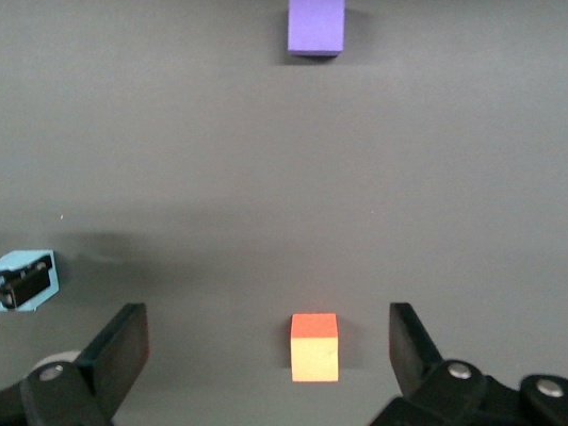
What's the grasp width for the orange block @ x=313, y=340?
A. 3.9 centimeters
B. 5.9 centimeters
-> B
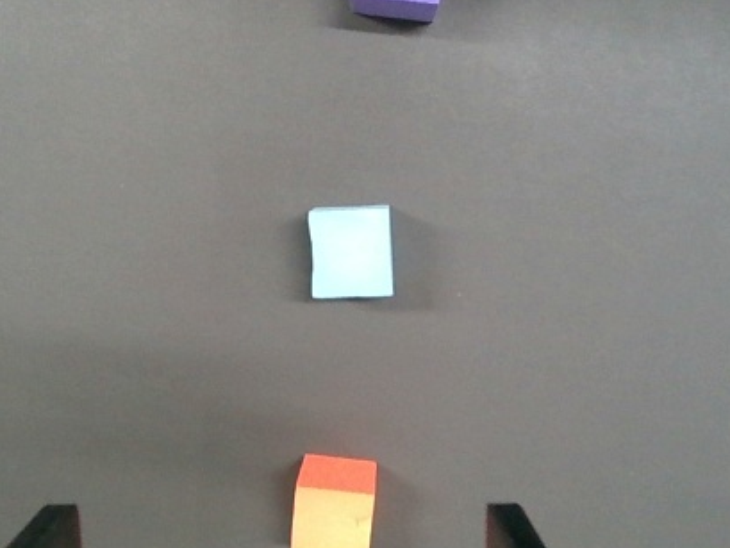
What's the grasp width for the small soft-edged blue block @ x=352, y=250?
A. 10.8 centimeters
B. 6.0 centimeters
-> B
